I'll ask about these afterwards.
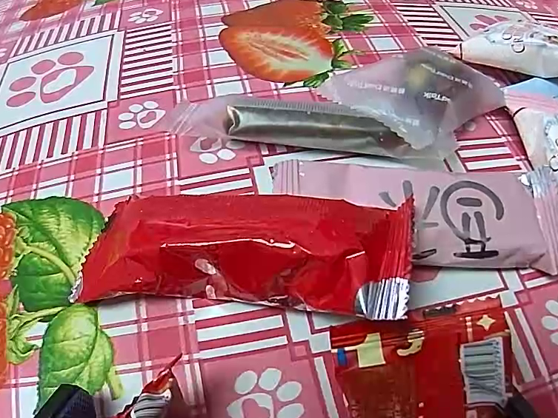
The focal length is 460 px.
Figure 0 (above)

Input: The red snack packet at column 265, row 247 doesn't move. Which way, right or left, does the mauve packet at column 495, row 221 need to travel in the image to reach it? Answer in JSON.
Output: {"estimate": "left"}
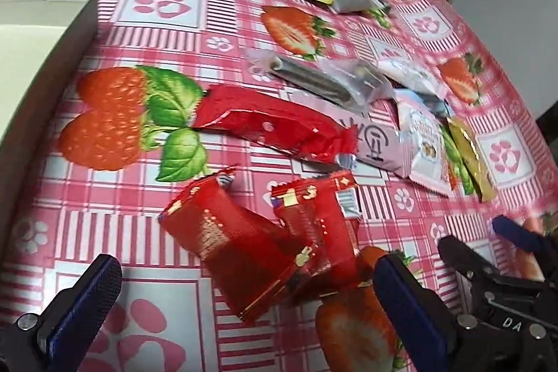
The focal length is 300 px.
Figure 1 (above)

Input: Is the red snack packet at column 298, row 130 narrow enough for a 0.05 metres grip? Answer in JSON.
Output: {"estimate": true}
